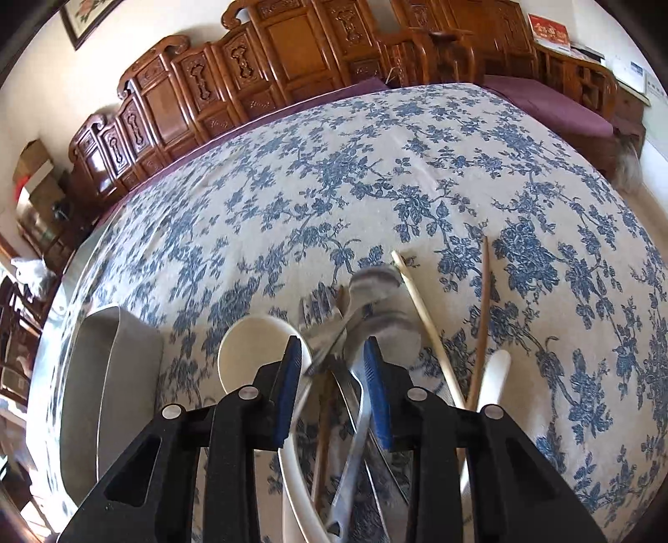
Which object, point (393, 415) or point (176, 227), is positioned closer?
point (393, 415)

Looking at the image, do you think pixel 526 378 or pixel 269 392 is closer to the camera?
pixel 269 392

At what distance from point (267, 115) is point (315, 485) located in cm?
116.3

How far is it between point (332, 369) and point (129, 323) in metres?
0.171

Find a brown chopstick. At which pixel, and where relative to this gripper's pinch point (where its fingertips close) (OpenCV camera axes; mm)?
(482, 309), offset (91, -20, 8)

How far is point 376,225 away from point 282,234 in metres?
0.084

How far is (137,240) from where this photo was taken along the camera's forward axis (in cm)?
35.2

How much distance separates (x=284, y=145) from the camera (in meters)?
0.350

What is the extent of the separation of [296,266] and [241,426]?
14.9 centimetres

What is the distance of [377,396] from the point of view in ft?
0.263

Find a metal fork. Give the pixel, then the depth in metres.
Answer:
(324, 318), 0.167 metres

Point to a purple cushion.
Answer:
[555,105]

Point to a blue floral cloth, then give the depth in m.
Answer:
(376, 167), 0.248 m

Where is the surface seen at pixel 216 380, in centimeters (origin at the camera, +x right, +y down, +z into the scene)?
(-8.4, 7.1, 16.3)

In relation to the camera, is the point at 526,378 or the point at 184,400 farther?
the point at 184,400

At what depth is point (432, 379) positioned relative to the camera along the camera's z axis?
126 millimetres

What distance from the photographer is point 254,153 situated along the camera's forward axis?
373mm

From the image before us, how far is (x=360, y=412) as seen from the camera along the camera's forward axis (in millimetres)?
121

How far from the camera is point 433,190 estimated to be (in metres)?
0.206

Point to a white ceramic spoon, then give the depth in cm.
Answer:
[255, 347], 14.2 cm

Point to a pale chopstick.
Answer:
[426, 318]

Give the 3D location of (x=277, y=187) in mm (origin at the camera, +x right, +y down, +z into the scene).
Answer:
(-63, -110, 280)

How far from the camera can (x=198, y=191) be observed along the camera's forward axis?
1.171 feet
